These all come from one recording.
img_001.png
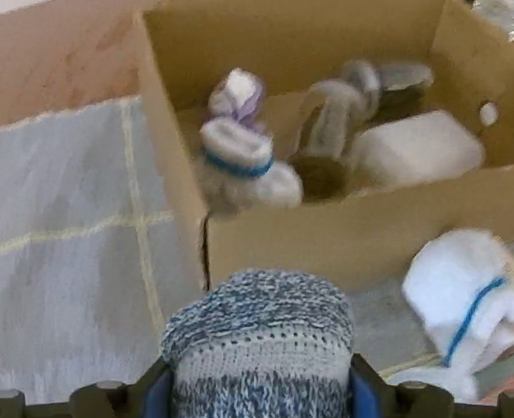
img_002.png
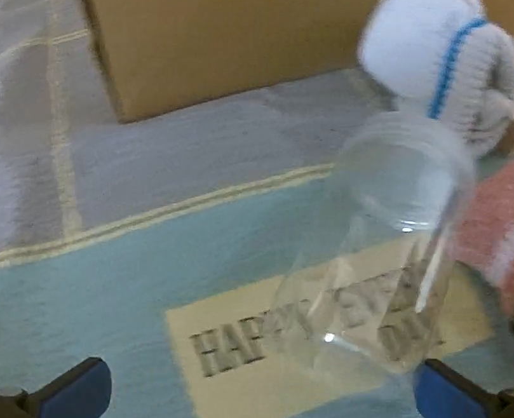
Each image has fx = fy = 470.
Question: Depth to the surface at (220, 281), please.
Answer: 17.7 centimetres

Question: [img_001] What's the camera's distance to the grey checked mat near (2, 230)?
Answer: 31.0 centimetres

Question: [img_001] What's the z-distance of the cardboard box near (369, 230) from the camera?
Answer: 23.0 centimetres

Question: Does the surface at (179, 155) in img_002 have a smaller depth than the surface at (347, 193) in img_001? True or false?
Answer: true

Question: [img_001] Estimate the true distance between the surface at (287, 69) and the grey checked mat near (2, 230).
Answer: 27.0 centimetres

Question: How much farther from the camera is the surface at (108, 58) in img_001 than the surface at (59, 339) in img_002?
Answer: 30.8 centimetres

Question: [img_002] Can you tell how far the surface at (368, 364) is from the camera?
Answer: 15.8 centimetres

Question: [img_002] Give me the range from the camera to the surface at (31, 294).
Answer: 16.9 centimetres

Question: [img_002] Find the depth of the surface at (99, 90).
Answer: 23.0 centimetres

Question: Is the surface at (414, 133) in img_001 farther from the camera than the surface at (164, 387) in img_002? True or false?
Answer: true

